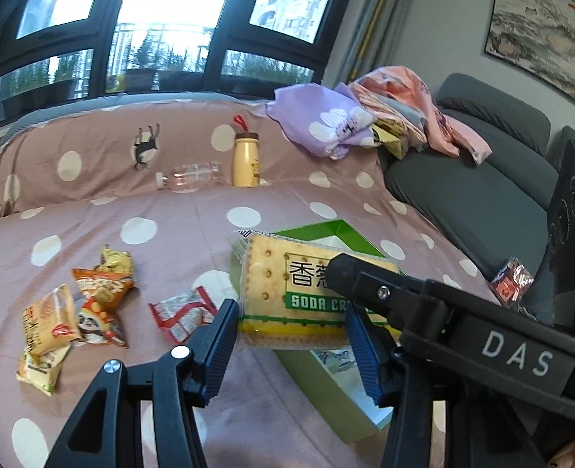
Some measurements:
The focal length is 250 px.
> For this image, determine the depth of the surface at 255,106.
roughly 24.8 in
> Give me the range from the camera to the surface at 103,331.
roughly 7.7 in
> Can the camera see the green box right now? Reply YES or NO.
YES
> Are the camera and the grey sofa at 476,182 more than 20 in apart? Reply YES or NO. Answer null if you can't see it.
YES
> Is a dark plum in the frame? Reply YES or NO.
NO
> Where in the image do you see the yellow bottle, and how far from the camera (in inches)? Answer null if you can't see it.
246,158, 22.9 in
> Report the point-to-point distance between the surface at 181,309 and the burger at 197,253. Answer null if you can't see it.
null
